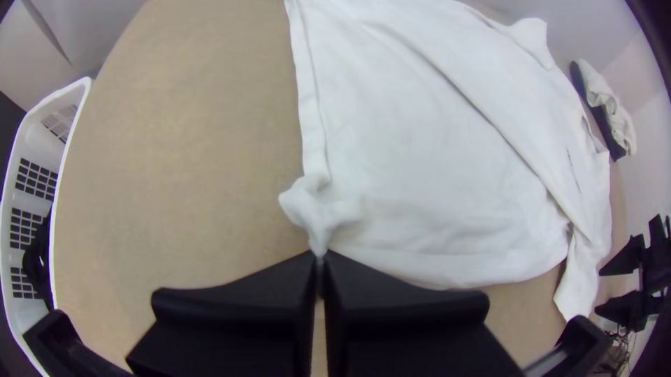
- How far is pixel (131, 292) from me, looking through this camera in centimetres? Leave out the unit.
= 15.5
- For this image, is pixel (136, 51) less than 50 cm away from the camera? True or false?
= True
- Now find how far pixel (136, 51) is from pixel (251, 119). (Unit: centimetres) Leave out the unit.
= 24.4
